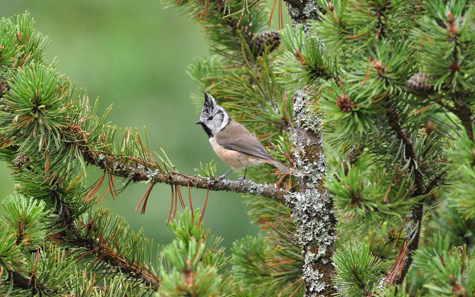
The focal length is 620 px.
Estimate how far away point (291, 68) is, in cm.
37.6
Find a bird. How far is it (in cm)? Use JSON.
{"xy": [233, 140], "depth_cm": 64.8}
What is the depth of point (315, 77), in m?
0.378
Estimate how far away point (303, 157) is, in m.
0.453
